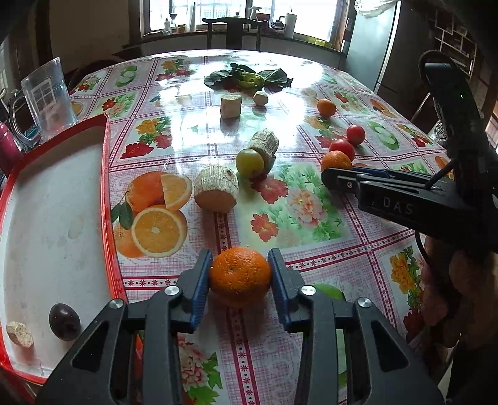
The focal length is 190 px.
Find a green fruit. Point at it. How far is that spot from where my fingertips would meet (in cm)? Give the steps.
Where the fingertips would meet: pixel (238, 254), depth ≈ 13.1 cm
Green fruit: pixel (249, 163), depth ≈ 16.6 cm
Ahead = object depth - fingertip depth = 16.6 - 13.1 = 3.5 cm
Right of the fingertips ≈ 0.9 cm
Down from the fingertips ≈ -7.1 cm
Distance = √(ahead² + right² + down²) = √(3.5² + 0.9² + (-7.1)²) = 8.0 cm
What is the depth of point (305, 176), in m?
0.190
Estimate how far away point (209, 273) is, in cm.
10.1
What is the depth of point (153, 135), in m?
0.218
